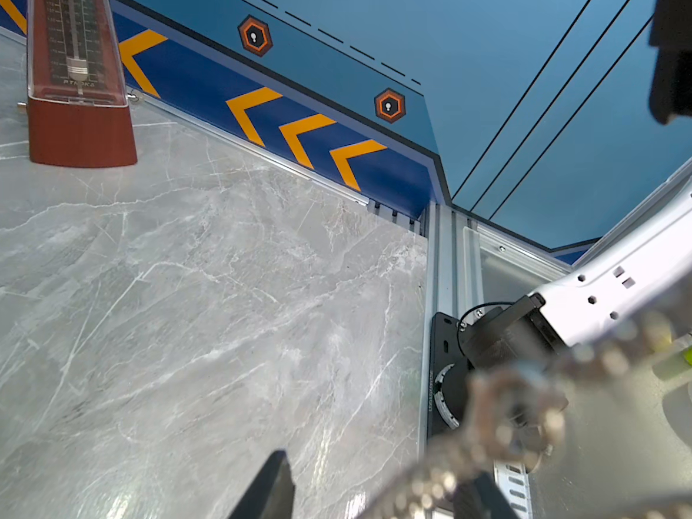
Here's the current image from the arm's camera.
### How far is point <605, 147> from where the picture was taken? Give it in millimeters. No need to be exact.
512mm

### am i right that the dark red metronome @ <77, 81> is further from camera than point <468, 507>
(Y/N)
Y

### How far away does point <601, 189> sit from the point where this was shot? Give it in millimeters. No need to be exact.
554mm

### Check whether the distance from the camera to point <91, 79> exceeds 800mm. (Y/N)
N

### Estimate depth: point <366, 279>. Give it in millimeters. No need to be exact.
474mm

